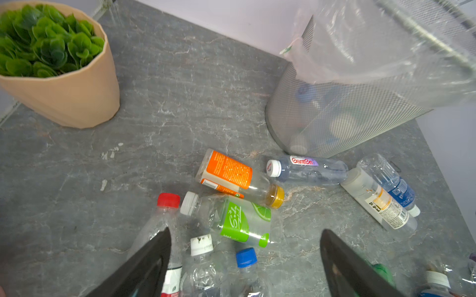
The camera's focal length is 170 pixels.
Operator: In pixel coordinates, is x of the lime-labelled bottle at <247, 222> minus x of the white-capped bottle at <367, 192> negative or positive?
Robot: negative
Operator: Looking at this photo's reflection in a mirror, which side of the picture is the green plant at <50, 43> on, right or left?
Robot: right
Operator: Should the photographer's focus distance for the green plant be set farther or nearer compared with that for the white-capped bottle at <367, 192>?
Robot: nearer
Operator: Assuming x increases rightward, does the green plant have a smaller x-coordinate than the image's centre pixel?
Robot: yes
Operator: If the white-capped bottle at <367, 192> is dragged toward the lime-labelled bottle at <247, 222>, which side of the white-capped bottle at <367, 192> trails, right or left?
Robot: right
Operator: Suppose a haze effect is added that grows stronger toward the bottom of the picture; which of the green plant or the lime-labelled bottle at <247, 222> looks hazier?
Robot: the lime-labelled bottle
